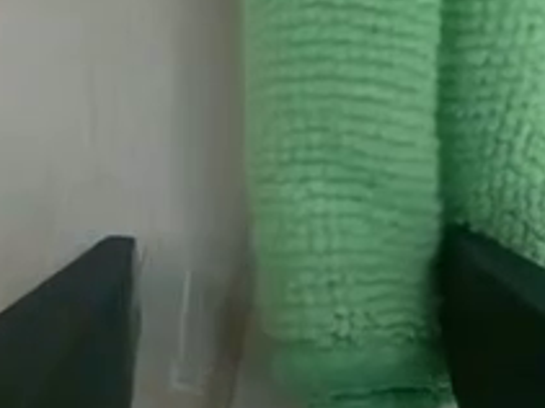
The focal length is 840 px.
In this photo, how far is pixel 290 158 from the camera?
0.095 metres

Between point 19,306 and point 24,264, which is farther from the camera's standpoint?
point 24,264

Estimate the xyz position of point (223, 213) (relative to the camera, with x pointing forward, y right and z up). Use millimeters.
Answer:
(107, -6, -1)

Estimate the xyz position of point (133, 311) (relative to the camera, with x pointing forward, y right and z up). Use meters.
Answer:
(0.095, -0.016, -0.012)

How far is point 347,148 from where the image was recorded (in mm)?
95

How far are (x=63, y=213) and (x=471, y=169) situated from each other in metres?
0.050

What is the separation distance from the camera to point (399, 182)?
96 millimetres

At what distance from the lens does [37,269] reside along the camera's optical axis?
0.102 meters

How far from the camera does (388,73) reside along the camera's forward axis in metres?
0.094

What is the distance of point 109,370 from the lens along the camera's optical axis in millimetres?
86

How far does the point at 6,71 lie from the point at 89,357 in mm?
44

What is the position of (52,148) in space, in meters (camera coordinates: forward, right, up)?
(0.104, -0.028, 0.007)

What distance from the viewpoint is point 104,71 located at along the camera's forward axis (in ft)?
0.350

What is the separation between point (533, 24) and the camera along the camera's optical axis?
0.325ft

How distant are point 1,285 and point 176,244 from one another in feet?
0.072

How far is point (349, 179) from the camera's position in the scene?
95mm

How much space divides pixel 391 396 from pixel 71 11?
0.205 feet

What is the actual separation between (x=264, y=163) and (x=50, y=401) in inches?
1.56
